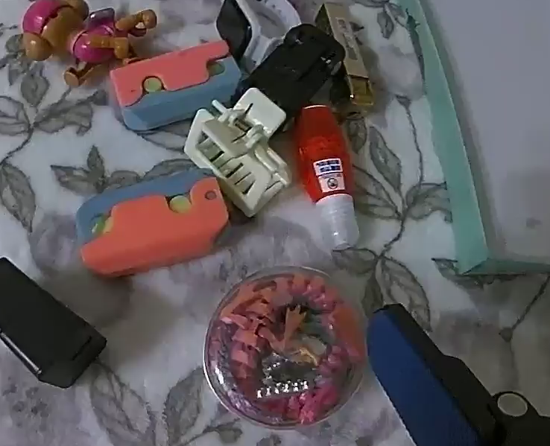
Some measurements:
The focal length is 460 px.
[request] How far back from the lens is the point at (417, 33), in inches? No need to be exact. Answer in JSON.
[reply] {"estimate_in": 11}
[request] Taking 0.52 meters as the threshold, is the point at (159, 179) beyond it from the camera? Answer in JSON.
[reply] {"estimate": false}
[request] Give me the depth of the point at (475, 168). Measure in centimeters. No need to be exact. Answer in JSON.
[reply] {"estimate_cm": 26}
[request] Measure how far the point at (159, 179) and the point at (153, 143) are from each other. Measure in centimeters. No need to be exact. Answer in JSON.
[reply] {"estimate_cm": 3}
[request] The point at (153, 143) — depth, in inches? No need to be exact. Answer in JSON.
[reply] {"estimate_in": 9}
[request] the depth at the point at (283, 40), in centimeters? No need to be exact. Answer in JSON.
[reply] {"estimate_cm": 25}
